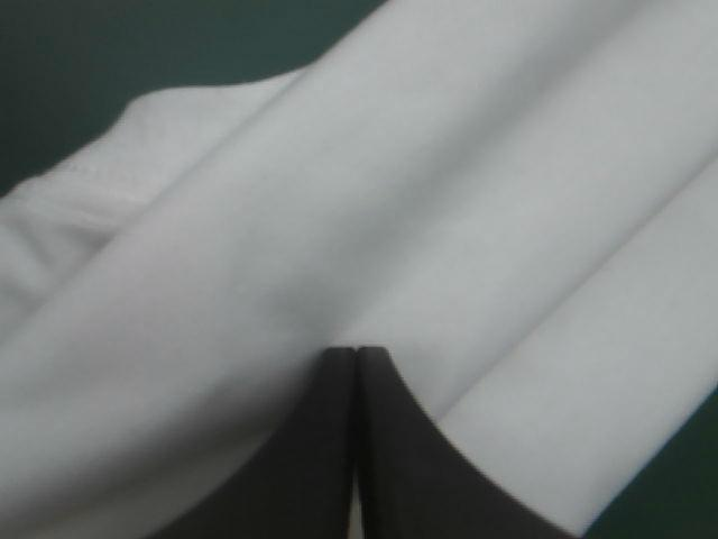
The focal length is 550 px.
Input: For my depth test, please say which of point [640, 416] and point [83, 163] is the farther object. Format: JSON
Output: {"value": "point [640, 416]"}
Input: camera to point [611, 185] distance pls
(Unit: mm) Format: JSON
Output: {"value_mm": 133}
Input: Now find how far point [588, 385] is from point [215, 442]. (Unit: mm) Format: JSON
Output: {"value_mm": 89}
Input: Quick one: point [215, 442] or point [588, 385], which is farther out from the camera? Format: JSON
Output: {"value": "point [588, 385]"}
